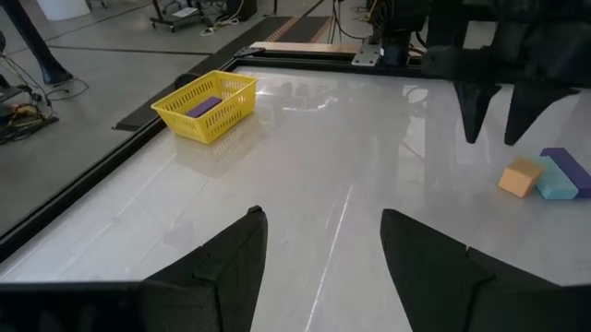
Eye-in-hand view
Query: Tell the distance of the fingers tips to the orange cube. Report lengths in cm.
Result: 33.1 cm
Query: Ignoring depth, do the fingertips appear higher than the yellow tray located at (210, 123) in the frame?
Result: No
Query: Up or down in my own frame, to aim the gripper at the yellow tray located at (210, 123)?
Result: Down
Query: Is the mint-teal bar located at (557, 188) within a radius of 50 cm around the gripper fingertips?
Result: Yes
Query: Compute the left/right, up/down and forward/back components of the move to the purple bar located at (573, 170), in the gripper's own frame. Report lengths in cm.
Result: Right: 31.3 cm, down: 6.5 cm, forward: 23.1 cm
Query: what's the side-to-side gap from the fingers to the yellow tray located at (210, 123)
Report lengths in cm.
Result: Left: 14.9 cm
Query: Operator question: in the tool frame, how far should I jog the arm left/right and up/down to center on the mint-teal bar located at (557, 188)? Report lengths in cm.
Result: Right: 27.9 cm, down: 7.9 cm
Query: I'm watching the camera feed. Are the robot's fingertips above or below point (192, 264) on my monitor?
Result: Above
